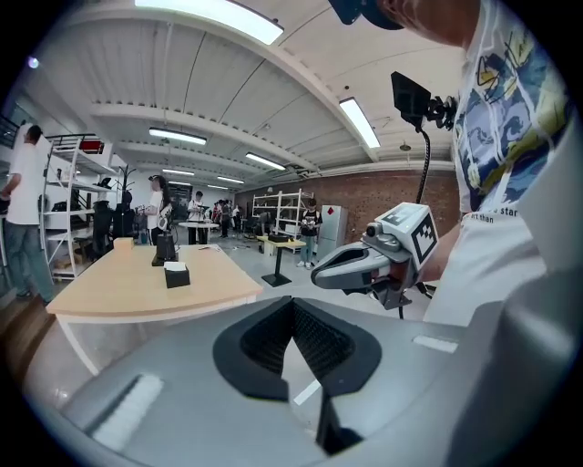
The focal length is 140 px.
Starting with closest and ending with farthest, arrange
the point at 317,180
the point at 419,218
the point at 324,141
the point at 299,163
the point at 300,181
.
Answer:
the point at 419,218
the point at 324,141
the point at 299,163
the point at 317,180
the point at 300,181

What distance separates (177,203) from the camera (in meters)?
5.229

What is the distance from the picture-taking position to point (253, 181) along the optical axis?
5703 mm

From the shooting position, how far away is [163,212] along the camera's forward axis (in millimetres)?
1599

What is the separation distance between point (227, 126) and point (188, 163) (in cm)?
336.8

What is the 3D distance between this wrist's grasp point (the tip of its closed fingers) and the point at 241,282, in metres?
0.681

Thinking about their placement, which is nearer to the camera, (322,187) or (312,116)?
(312,116)

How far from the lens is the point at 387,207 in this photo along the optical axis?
289.2cm

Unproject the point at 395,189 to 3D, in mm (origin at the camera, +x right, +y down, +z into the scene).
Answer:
(2476, -1014, 2731)

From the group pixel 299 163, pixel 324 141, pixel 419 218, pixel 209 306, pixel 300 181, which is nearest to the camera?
pixel 419 218

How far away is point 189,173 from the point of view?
4389mm

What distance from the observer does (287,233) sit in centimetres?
458.0

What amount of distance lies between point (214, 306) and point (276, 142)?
3553 mm

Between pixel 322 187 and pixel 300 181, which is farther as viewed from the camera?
pixel 300 181

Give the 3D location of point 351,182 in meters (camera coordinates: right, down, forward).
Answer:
(1.663, -1.367, 3.532)

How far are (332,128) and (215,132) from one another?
231.5 cm

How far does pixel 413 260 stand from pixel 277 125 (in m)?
3.086

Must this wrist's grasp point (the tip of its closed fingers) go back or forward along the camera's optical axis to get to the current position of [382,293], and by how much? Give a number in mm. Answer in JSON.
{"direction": "forward", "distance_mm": 70}

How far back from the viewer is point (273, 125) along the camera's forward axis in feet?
7.602

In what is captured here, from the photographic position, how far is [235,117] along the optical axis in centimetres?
203.6

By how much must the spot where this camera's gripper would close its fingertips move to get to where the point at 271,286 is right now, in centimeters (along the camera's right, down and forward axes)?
(-32.1, 83.3, 200.9)

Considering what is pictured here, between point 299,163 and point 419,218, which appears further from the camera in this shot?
point 299,163

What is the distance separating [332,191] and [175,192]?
6.660 m

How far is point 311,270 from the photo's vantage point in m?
2.994

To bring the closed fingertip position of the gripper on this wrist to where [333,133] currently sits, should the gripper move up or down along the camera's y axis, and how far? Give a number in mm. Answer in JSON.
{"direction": "up", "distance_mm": 2048}

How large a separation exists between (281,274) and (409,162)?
3538 millimetres

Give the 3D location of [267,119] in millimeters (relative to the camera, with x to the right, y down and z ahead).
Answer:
(-444, -2099, 2116)
